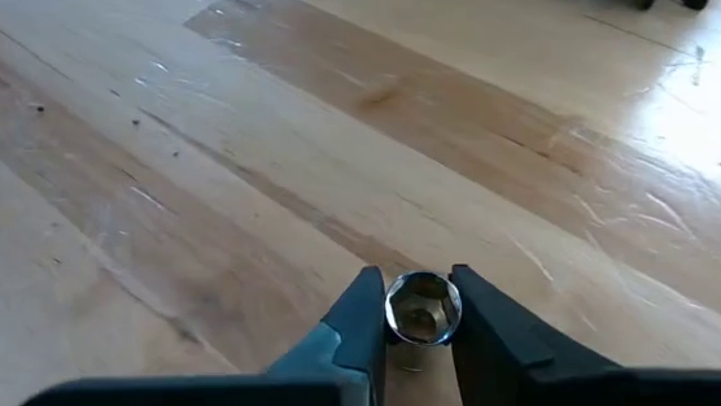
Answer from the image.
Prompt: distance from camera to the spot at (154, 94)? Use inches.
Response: Its depth is about 6.5 in.

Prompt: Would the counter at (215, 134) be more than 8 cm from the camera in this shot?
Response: Yes.

